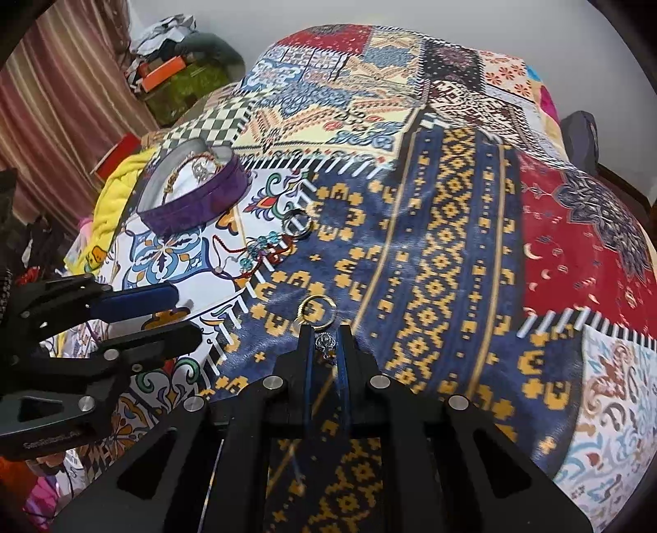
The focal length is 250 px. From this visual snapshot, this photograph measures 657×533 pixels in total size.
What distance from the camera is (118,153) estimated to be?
803 mm

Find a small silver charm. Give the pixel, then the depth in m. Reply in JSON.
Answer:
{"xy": [325, 345], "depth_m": 0.124}

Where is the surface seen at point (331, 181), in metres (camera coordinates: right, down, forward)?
(0.007, -0.062, 0.167)

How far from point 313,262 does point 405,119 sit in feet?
0.483

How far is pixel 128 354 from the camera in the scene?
86 mm

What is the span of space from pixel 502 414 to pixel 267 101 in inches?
12.19

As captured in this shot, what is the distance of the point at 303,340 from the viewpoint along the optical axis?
0.352 ft

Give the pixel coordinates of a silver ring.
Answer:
(299,224)

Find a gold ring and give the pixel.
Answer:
(316,312)

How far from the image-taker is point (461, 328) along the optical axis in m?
0.111

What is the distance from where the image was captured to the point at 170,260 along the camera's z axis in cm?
17.1

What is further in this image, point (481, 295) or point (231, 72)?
point (231, 72)

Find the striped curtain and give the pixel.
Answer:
(62,103)

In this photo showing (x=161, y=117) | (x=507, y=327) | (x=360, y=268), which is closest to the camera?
(x=507, y=327)

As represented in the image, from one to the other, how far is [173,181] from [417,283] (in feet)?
0.690

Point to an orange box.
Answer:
(164, 72)

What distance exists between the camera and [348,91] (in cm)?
22.0

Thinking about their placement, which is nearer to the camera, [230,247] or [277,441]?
[277,441]

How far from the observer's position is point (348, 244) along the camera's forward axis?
160 mm

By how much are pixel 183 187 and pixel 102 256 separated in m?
0.336

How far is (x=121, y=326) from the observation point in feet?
0.461

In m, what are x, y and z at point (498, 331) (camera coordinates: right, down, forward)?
(0.085, 0.029, 0.097)
